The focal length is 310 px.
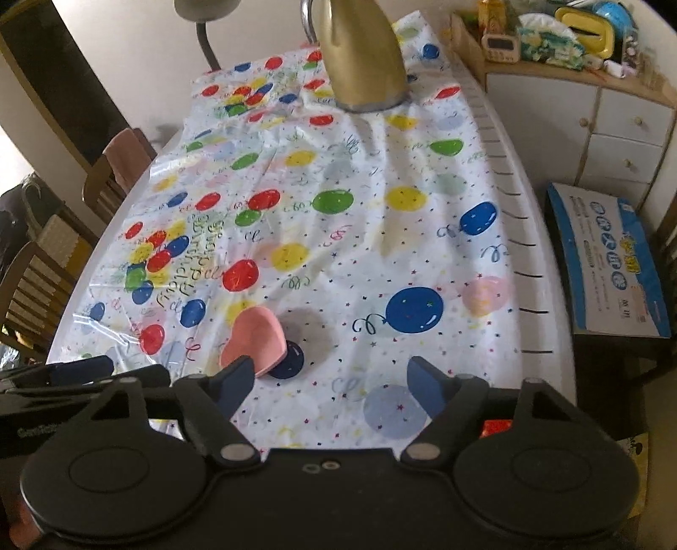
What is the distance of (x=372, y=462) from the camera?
0.181 ft

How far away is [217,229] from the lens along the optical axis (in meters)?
0.418

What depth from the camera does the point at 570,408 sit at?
0.208 feet

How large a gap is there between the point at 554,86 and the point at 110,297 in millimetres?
948

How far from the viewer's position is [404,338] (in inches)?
10.58

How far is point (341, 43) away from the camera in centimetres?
39.2

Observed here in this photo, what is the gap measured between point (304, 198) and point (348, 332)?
0.661 feet

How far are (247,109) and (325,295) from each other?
1.900 ft

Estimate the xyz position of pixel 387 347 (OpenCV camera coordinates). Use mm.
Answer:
(48, 52, 269)

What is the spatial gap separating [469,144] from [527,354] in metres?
0.280

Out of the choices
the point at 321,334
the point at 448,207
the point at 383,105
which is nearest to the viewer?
the point at 321,334

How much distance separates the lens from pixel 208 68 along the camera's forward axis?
0.810 metres

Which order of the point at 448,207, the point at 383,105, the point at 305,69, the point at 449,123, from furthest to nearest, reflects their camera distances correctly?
the point at 305,69, the point at 383,105, the point at 449,123, the point at 448,207

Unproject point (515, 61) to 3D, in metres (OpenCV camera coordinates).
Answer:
(0.379, -0.470, 0.442)

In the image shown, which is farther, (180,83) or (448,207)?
(180,83)

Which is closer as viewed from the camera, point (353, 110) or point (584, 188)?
point (353, 110)

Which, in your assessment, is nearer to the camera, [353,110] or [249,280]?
[249,280]

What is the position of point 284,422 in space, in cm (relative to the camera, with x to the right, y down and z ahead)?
(-4.2, 11.8, 25.7)

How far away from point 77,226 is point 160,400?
2185mm

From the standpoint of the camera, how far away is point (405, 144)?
0.408m

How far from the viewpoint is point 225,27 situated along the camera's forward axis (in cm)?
68.2

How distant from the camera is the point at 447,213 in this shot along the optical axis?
322mm

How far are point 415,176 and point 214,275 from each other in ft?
0.910
